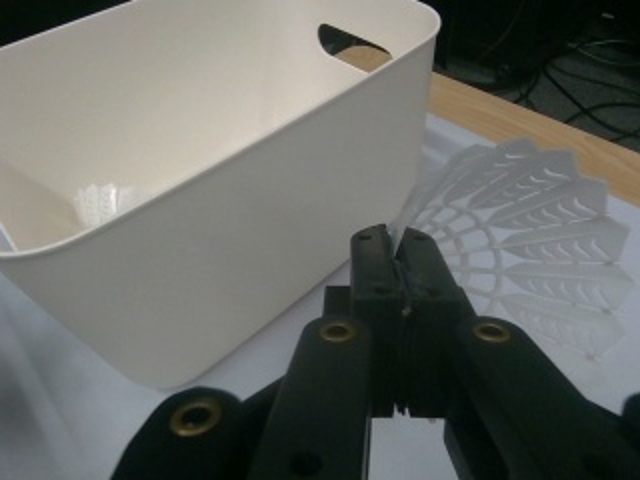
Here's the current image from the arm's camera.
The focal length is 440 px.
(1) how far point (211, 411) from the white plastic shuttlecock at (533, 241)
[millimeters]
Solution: 126
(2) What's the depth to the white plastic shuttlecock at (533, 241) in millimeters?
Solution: 147
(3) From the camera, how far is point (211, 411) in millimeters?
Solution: 60
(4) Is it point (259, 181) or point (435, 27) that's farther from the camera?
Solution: point (435, 27)
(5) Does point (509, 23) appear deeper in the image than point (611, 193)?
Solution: yep
